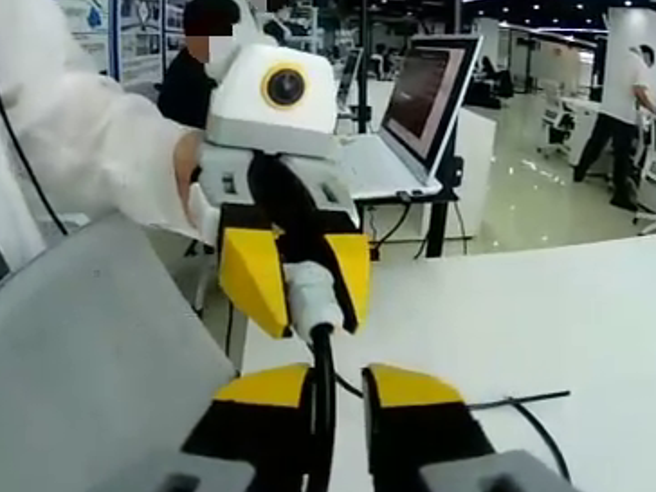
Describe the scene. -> A gripper with yellow and black jaws and a round lens holds a pale connector on a black cable, above a white table. Another pair of yellow and black jaws is at the bottom edge of the view. Behind them are an open laptop, several people and a bright office with a shiny floor.
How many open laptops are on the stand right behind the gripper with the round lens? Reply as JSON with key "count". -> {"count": 1}
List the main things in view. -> Grippers, black cable, laptop, white table, people, office furniture
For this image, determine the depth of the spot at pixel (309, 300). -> 14.0 centimeters
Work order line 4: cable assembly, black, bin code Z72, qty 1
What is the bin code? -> Z72
